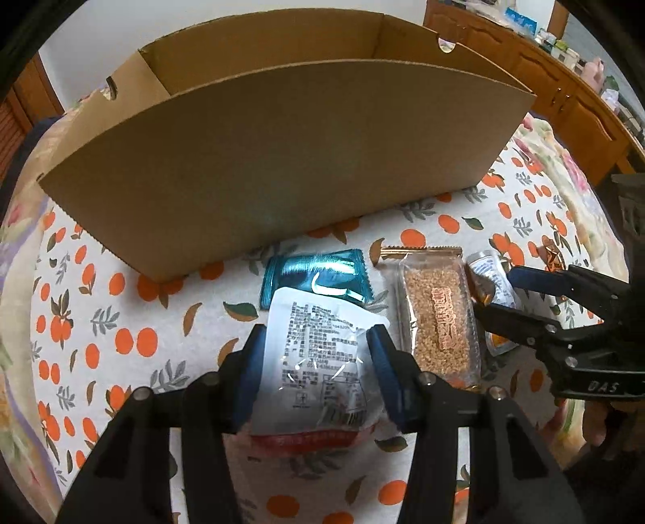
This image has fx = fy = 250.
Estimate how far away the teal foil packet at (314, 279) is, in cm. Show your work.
Actual span ≈ 6.7 cm
Edge pixels: (263, 281), (367, 277)
Span in the image = √((367 - 263)² + (281 - 277)²) = 104 px
Depth = focal length × actual span / span in the image = 250 × 6.7 / 104 = 16.1 cm
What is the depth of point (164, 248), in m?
0.123
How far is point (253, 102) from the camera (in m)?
0.070
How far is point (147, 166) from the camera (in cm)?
7.2
